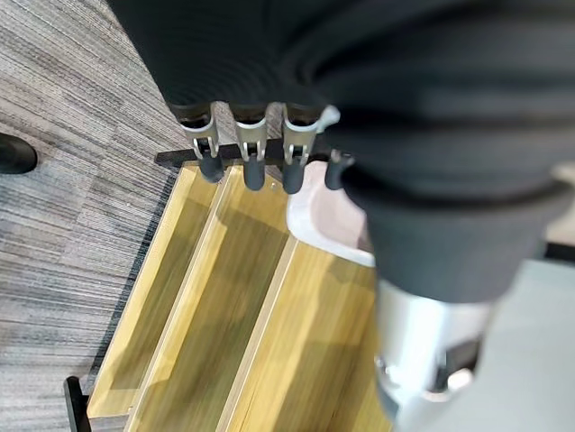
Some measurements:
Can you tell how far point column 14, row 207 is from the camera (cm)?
Looks like 48.3 cm.
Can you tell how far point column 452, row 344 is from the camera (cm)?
Looks like 7.6 cm.
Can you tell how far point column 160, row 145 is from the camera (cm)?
Looks like 62.1 cm.
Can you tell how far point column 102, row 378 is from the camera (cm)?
Looks like 52.7 cm.
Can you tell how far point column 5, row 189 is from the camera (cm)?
Looks like 47.3 cm.
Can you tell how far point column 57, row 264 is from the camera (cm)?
Looks like 53.1 cm.
